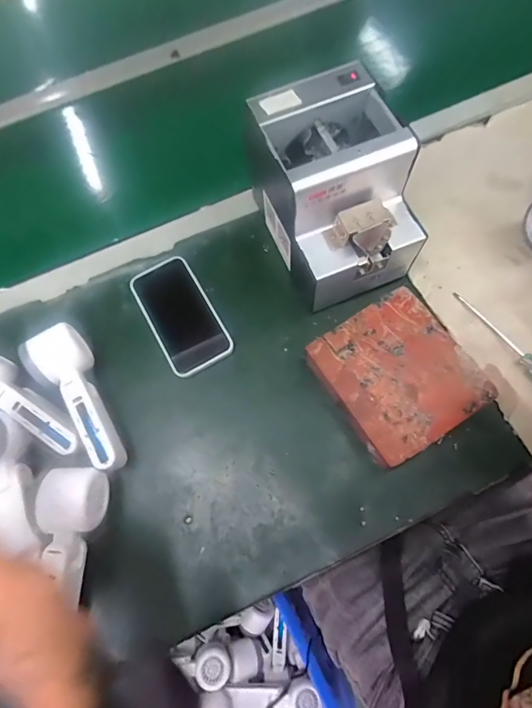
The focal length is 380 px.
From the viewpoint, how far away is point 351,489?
1.254ft

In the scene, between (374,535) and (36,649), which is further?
(374,535)

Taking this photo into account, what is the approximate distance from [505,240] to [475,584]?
1.297ft

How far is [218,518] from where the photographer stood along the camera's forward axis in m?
0.383

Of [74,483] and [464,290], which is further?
[464,290]

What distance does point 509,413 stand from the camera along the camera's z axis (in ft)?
1.290

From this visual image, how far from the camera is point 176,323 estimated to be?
1.447 feet

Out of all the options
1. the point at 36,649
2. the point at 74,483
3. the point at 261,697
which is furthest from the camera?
the point at 261,697

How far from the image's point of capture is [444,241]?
459 mm

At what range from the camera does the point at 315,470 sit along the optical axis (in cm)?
39.2

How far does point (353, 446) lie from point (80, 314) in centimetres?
34.6

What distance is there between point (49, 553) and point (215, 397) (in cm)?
20.3

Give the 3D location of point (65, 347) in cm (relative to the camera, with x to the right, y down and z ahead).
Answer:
(-21.2, -0.7, 40.6)

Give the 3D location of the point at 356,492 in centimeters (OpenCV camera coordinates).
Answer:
(9.0, 13.7, 38.0)

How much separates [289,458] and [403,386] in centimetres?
13.6

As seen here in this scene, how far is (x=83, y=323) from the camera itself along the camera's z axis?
1.489 ft

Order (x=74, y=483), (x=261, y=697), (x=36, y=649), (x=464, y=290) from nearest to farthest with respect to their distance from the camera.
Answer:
1. (x=36, y=649)
2. (x=74, y=483)
3. (x=464, y=290)
4. (x=261, y=697)

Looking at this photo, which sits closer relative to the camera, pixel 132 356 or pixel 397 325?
pixel 397 325

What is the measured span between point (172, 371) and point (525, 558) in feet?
1.487

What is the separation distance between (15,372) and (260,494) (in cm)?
29.1

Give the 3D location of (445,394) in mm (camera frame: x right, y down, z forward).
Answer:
(172, 39, 367)

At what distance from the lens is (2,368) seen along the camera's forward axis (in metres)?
0.405

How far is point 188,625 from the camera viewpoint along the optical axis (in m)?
0.347
